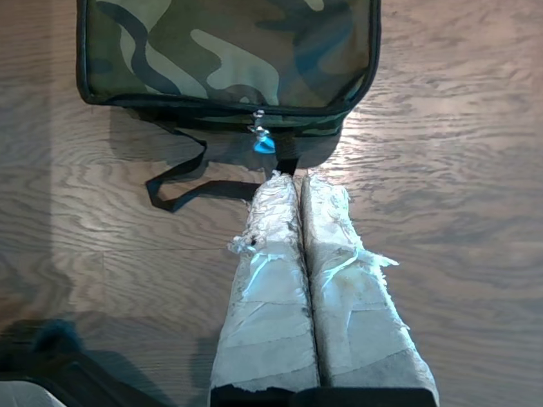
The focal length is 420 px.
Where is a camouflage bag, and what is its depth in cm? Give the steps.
Position in the image: (241, 57)
Endpoints: (77, 76), (373, 76)
Size in pixels = 373 - 77 = 296 px
Actual size ≈ 30.6 cm
Distance from the camera = focal length × actual size / size in pixels = 420 × 30.6 / 296 = 43.4 cm
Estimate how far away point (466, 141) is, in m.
0.58
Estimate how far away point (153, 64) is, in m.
0.42
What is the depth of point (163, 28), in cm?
42.5
